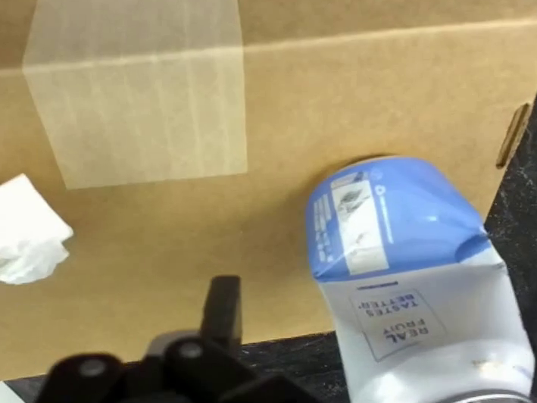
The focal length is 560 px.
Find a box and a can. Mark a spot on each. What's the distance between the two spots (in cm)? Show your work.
Box: pixel (175, 88), depth ~ 20.1 cm
Can: pixel (410, 275), depth ~ 21.6 cm
Difference in the image plane ~ 11.2 cm
Depth difference = 21.6 - 20.1 = 1.5 cm
Distance = sqrt(difference in the image plane**2 + depth difference**2) = sqrt(11.2**2 + 1.5**2) = 11.3 cm
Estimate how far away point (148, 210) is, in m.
0.246
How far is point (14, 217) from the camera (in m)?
0.201
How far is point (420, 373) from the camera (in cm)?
17.5
